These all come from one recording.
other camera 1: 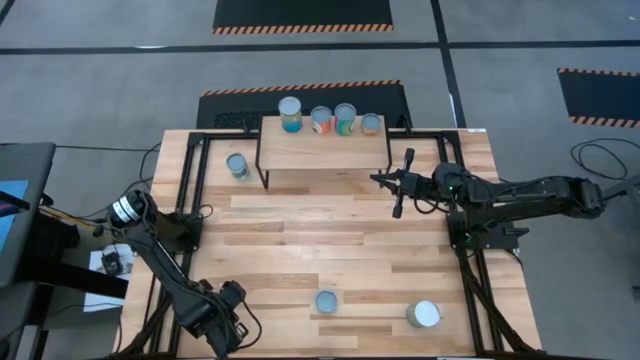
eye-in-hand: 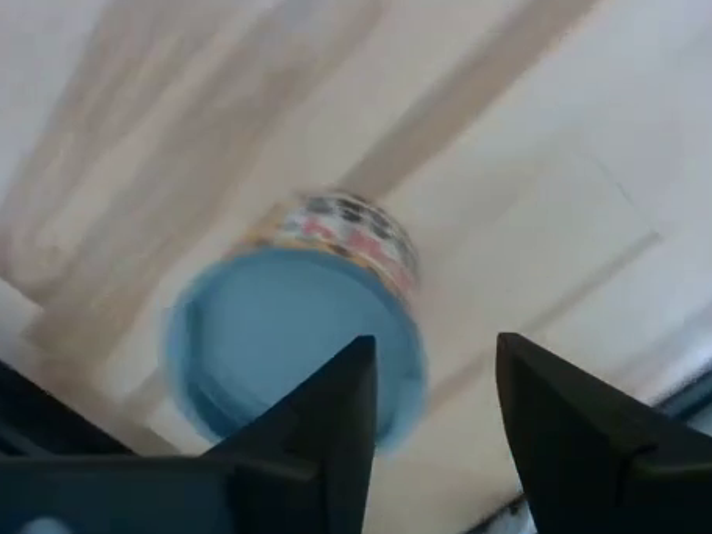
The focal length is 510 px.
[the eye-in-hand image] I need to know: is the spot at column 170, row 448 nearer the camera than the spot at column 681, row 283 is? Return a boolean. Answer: False
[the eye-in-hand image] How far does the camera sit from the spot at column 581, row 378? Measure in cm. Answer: Approx. 7.9 centimeters.
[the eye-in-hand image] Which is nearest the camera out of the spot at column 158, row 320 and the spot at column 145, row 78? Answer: The spot at column 145, row 78.
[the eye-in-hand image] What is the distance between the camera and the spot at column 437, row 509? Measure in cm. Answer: Approx. 21.5 centimeters.
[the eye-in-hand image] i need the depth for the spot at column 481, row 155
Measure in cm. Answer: Approx. 15.9 centimeters.
